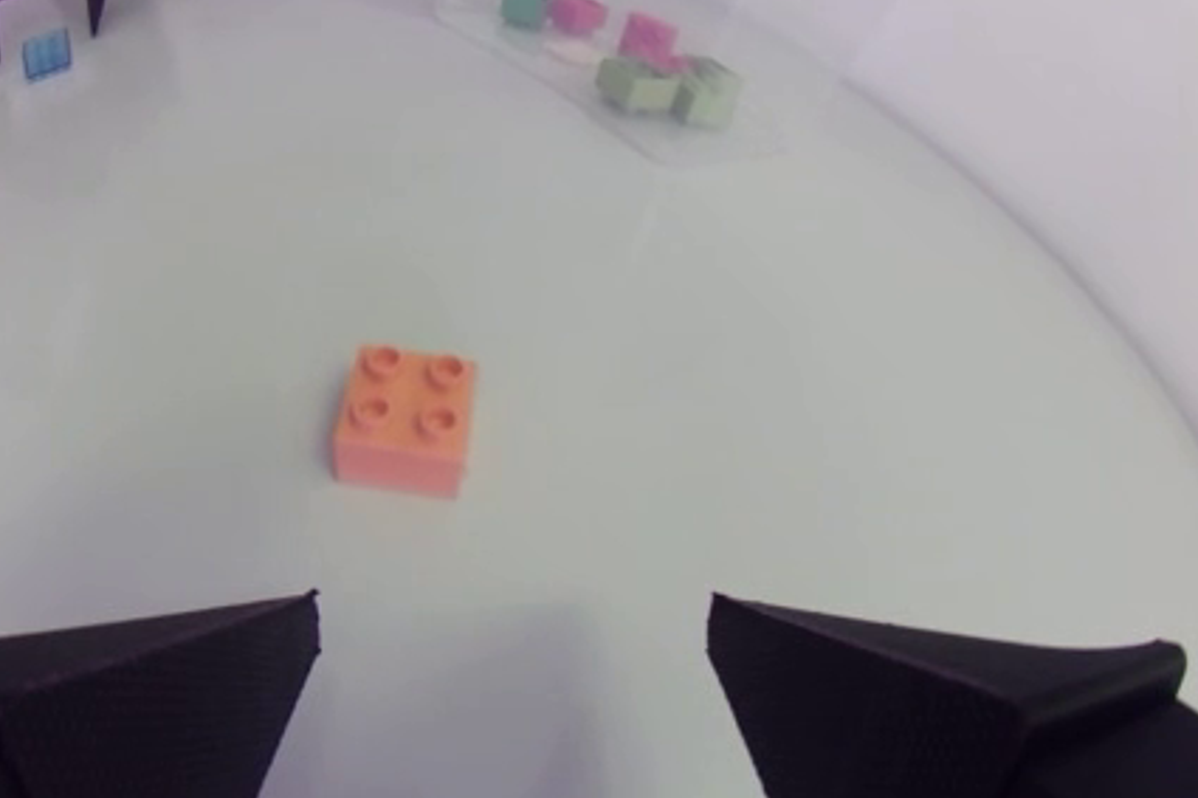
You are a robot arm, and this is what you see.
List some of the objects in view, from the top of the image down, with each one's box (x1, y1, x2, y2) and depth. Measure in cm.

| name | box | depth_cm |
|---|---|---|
| pink toy brick | [620, 14, 677, 65] | 25.3 |
| blue toy brick | [23, 28, 70, 82] | 25.7 |
| green toy brick | [598, 56, 679, 113] | 27.8 |
| teal toy brick | [671, 56, 741, 130] | 25.6 |
| orange toy brick | [333, 344, 476, 499] | 15.0 |

